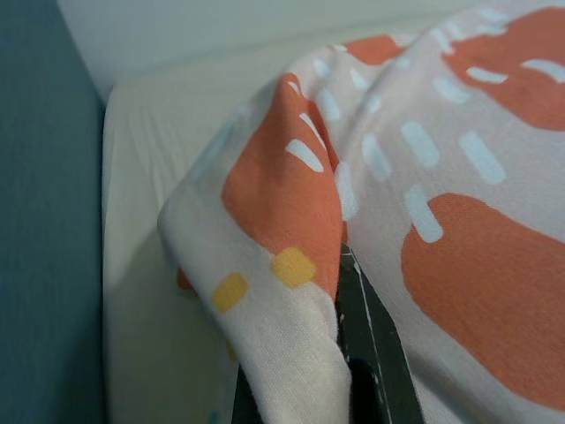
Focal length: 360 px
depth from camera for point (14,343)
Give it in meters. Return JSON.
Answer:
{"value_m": 0.222}
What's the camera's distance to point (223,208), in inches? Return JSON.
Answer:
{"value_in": 3.9}
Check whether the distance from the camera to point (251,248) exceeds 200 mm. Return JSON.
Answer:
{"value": false}
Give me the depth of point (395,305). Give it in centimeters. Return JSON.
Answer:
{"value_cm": 8.7}
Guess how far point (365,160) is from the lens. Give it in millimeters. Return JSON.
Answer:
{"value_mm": 113}
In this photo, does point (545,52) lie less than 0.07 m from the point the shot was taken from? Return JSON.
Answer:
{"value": false}
